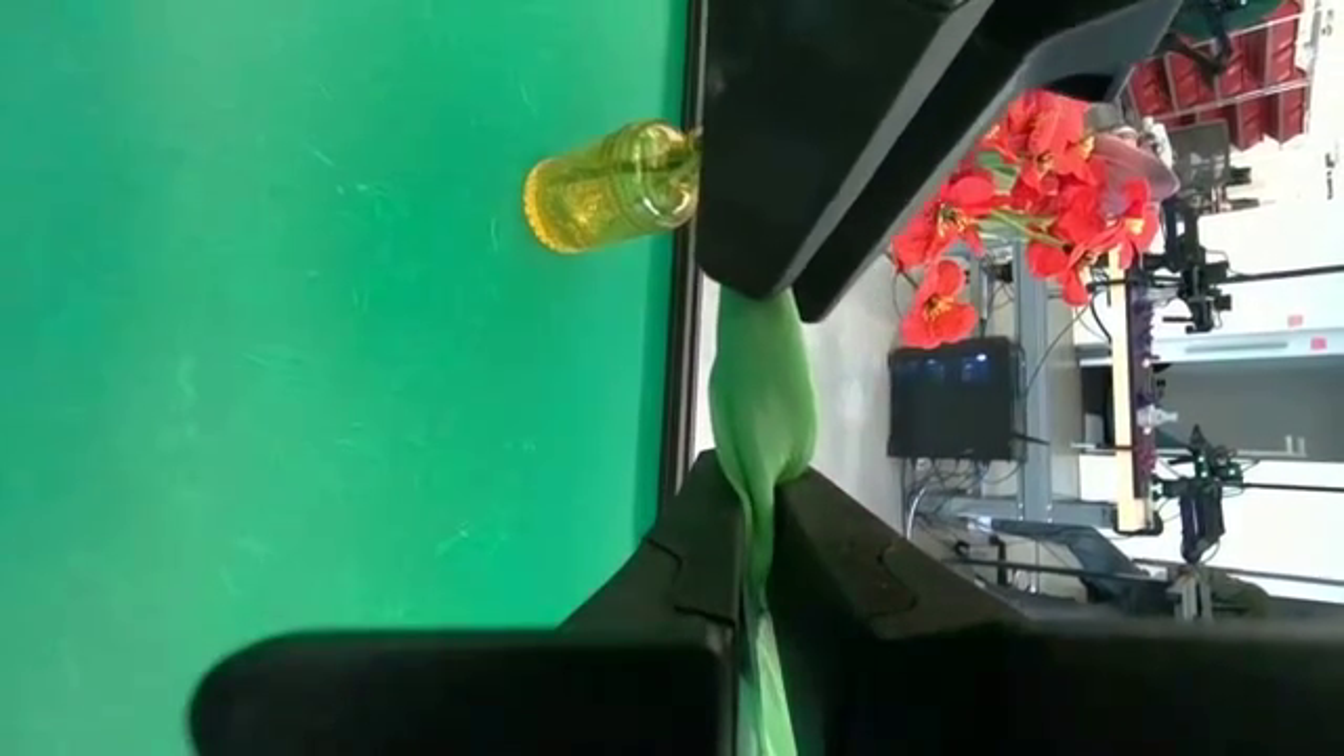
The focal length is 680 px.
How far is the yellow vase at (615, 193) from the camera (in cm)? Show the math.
Real size ≈ 6.0 cm
Edges: (602, 140), (627, 237)
Apparent size = √((627 - 602)² + (237 - 140)²) = 100 px
Depth = focal length × real size / apparent size = 680 × 6.0 / 100 = 40.8 cm
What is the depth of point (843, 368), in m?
3.123
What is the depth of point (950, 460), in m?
3.431
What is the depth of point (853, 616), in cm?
6.1
